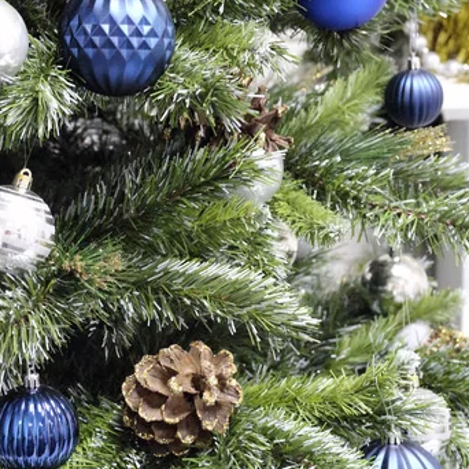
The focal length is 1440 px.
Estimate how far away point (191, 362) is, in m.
1.037
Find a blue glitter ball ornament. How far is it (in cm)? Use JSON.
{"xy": [117, 36], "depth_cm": 95.1}
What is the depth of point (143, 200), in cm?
102.8
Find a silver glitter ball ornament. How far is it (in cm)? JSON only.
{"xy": [8, 226], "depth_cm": 96.5}
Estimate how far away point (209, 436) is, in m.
1.028
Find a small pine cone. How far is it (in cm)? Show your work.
Position in the image: (181, 398)
Edges: (129, 427), (235, 365)
Span in the image = √((235 - 129)² + (427 - 365)²) = 123 px
True span ≈ 8.7 cm
Depth = focal length · true span / span in the image = 1440 · 8.7 / 123 = 101.9 cm
